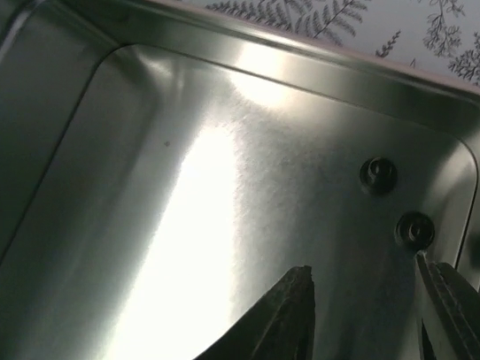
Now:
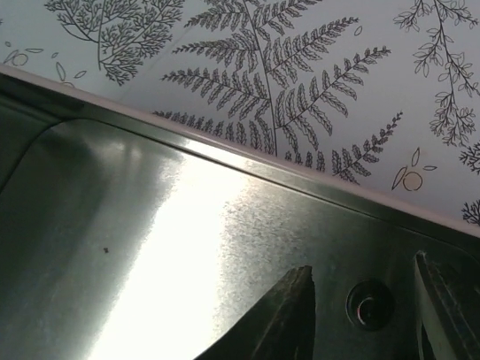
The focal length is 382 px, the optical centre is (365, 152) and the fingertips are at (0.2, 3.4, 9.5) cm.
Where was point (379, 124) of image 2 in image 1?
[381, 41]
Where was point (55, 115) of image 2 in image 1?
[117, 40]
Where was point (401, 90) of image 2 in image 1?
[399, 13]
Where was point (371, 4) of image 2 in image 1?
out of view
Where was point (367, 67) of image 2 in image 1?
out of view
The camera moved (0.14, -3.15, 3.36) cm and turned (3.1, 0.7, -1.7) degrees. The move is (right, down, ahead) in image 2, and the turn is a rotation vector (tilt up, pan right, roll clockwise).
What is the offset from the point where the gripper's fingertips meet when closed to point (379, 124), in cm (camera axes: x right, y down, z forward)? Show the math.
Same point in image 1: (381, 41)
Lens distortion: small
Corrected for the turn = (381, 41) rotated by (-3.1, -0.7, 1.7) degrees = (379, 64)
Parallax in y = 64 - 124 = -60 px
Pixels from centre = 64 - 152 = -88 px
Depth = (focal length * move down - pixels from centre * move ahead) / parallax = (382 * (-3.15) - (-88) * 3.36) / (-60) = (-1203.3 - (-295.68)) / (-60) = -907.62 / (-60) = 15.1 cm
Right of the camera = (x - centre x) * depth / focal length = (379 - 365) * 15.1 / 382 = 0.6 cm
Down from the camera = (y - centre y) * depth / focal length = (124 - 152) * 15.1 / 382 = -1.1 cm
From the fingertips = (right, down, depth) - fingertips = (0.6, -1.1, 15.1) - (0.2, 3.4, 9.5) = (0.4, -4.5, 5.6) cm
Would closing now pinch that exact spot? no
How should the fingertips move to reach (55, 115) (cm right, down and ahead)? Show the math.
Same point in image 1: (117, 40)
Lens distortion: small
Corrected for the turn = (117, 40) rotated by (-3.1, -0.7, 1.7) degrees = (117, 54)
Parallax in x = 117 - 55 = 62 px
Pixels from centre = 117 - 365 = -248 px
Depth = (focal length * move right - pixels from centre * move ahead) / parallax = (382 * 0.14 - (-248) * 3.36) / 62 = (53.48 - (-833.28)) / 62 = 886.76 / 62 = 14.3 cm
Right of the camera ~ -11.8 cm
Down from the camera ~ -1.4 cm
From the fingertips = (right, down, depth) - fingertips = (-11.8, -1.4, 14.3) - (0.2, 3.4, 9.5) = (-12.0, -4.8, 4.8) cm
Would closing now pinch that exact spot? no
